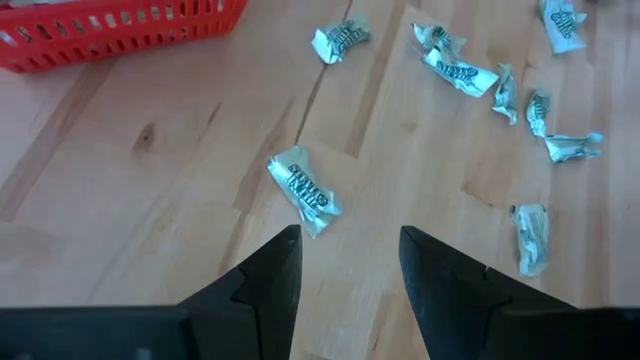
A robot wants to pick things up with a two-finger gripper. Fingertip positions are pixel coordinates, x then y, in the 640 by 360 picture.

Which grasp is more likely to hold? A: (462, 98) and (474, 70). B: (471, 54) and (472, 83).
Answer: A

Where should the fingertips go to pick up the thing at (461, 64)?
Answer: [[464, 110], [467, 25]]

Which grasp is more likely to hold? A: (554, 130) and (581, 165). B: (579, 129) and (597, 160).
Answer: B

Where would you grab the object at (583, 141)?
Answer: [[564, 127], [575, 170]]

